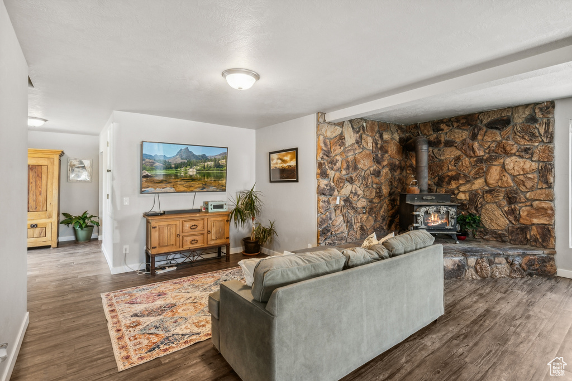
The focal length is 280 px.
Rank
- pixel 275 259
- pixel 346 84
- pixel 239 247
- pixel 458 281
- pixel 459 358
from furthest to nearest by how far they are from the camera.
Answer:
pixel 239 247 → pixel 458 281 → pixel 346 84 → pixel 459 358 → pixel 275 259

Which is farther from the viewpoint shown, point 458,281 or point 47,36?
point 458,281

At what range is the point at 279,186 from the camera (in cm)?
516

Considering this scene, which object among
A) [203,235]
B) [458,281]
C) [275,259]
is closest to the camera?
[275,259]

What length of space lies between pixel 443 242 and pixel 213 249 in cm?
396

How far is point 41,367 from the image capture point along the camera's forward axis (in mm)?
2062

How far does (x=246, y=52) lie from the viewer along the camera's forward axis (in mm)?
2377

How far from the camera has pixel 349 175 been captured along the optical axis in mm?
4781

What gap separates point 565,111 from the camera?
389 cm

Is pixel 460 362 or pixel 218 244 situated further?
pixel 218 244

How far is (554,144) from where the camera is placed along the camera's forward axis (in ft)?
13.1

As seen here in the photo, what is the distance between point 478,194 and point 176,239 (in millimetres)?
5063

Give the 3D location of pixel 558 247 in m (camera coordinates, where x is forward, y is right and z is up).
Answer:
(3.96, 3.84, -0.80)

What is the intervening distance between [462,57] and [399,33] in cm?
80

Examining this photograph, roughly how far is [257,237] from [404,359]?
3.41 meters

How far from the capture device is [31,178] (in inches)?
219

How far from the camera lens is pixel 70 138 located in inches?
250

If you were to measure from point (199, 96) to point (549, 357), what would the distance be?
423cm

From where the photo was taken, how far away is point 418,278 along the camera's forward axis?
7.90 ft

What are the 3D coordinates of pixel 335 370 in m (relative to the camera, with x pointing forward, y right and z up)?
(1.81, 0.32, -1.16)

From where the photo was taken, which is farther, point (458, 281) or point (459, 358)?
point (458, 281)

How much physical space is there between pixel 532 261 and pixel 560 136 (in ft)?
5.94

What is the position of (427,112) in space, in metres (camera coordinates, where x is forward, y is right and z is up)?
(4.62, 2.33, 1.29)
